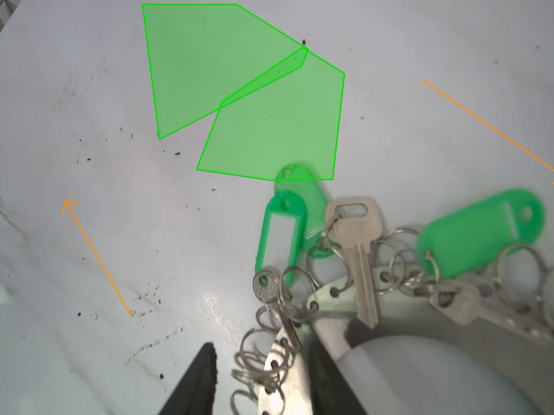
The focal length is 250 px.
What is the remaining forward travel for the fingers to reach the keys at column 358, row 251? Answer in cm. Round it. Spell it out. four centimetres
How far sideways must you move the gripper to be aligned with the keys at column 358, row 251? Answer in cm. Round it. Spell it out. five centimetres right
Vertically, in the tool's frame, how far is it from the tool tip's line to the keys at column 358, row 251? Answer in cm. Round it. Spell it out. two centimetres up
